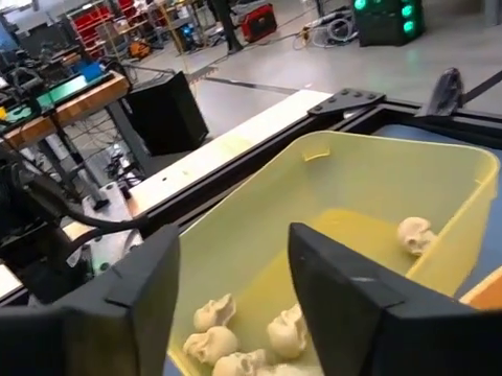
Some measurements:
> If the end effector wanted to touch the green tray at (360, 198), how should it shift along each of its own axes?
right: 112 mm, down: 45 mm and forward: 146 mm
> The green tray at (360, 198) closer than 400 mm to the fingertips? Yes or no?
yes
